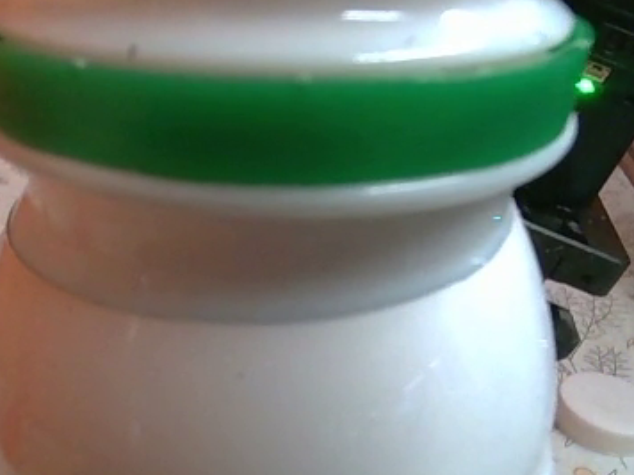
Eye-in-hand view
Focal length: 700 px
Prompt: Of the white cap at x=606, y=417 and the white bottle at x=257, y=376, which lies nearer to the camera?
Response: the white bottle

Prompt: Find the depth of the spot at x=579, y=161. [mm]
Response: approximately 224 millimeters

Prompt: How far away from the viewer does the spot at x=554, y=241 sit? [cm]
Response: approximately 20.9 centimeters

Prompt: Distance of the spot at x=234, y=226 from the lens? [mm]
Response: approximately 57 millimeters

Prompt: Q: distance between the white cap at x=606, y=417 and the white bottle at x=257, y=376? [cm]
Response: approximately 26.9 centimeters

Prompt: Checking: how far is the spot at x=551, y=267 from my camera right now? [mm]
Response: approximately 212 millimeters

